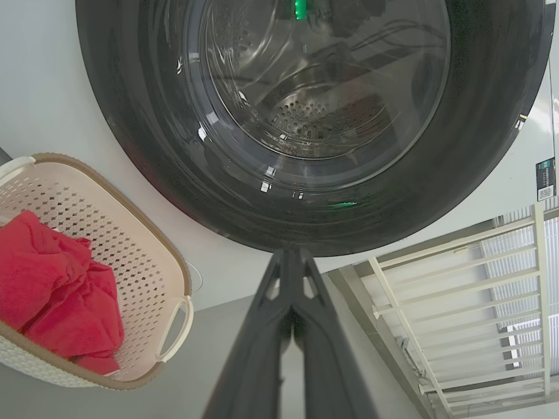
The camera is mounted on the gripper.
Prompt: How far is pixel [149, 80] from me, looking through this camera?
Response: Seen from the camera, pixel [149, 80] lies at a depth of 13.8 inches.

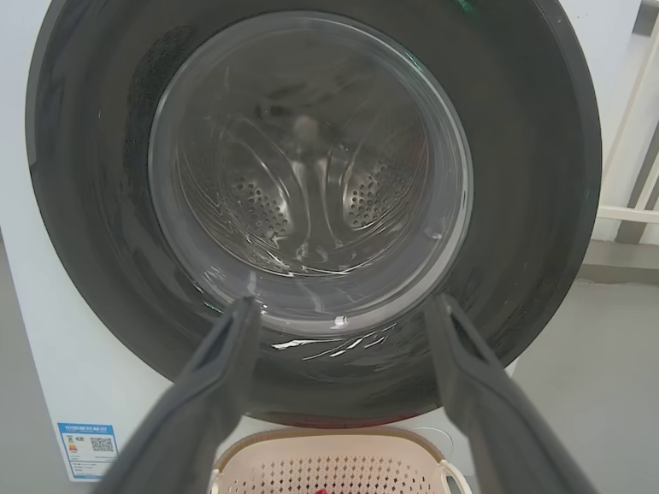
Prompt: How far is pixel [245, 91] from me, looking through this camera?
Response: Seen from the camera, pixel [245, 91] lies at a depth of 15.4 inches.

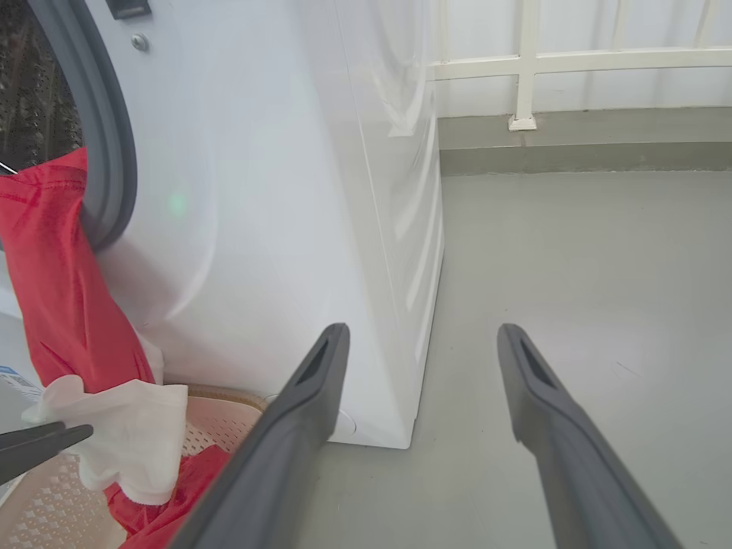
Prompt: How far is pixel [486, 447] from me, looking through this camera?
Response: Seen from the camera, pixel [486, 447] lies at a depth of 16.4 inches.

